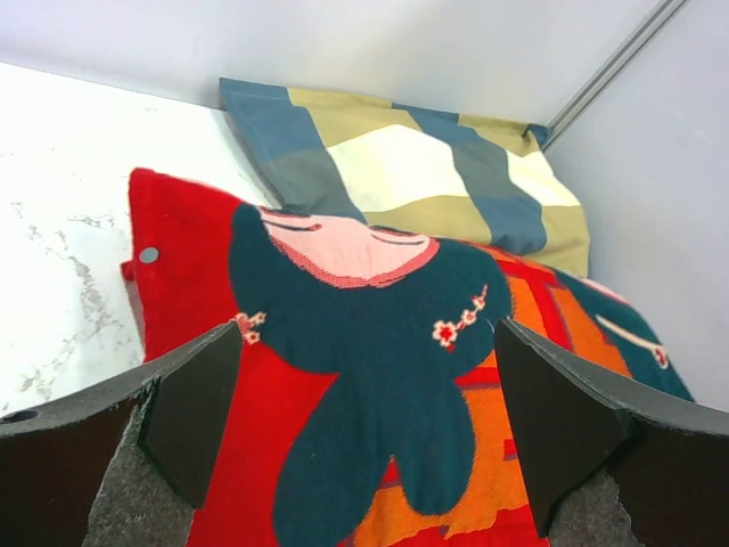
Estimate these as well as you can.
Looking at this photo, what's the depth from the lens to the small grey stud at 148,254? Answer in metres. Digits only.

0.338

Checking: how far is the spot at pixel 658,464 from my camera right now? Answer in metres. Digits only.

0.064

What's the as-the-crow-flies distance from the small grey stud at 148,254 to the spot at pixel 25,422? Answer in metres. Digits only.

0.296

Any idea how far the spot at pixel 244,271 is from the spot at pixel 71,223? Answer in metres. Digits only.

0.263

